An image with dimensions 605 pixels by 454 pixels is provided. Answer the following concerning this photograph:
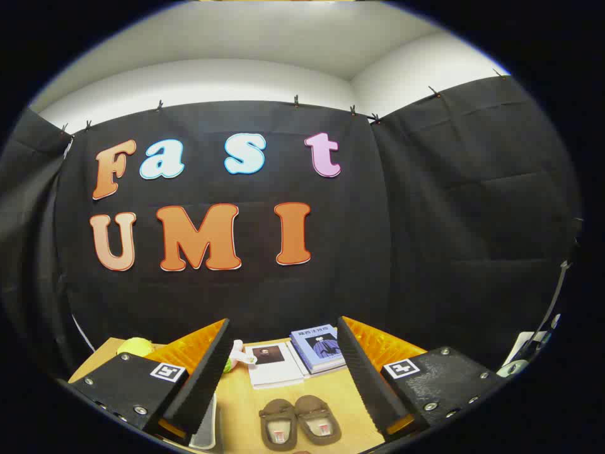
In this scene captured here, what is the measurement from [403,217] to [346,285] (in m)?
0.49

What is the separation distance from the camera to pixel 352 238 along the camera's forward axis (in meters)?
0.99

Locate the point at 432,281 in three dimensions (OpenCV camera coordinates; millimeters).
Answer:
(617, 281, 800)

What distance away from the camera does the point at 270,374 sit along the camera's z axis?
0.47 meters

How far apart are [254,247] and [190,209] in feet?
1.11

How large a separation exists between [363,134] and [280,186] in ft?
2.18

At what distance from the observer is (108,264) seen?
620mm

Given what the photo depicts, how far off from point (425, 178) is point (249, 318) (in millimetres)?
1108

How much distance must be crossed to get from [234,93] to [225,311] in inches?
56.98

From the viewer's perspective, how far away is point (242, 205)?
2.769 feet

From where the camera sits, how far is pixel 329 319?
3.027ft

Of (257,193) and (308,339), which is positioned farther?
(257,193)

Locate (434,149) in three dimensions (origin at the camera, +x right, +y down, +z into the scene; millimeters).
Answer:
(645, -433, 782)

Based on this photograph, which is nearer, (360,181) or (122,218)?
(122,218)

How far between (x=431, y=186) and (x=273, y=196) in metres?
0.74

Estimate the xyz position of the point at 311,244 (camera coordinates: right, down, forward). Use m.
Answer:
(0.042, 0.092, 0.927)

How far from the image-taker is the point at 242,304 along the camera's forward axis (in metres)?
0.81

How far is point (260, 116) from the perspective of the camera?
2.985ft

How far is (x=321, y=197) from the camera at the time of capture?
963 millimetres

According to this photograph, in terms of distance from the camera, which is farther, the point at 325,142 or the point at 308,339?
the point at 325,142

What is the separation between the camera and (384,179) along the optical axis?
109.0 cm
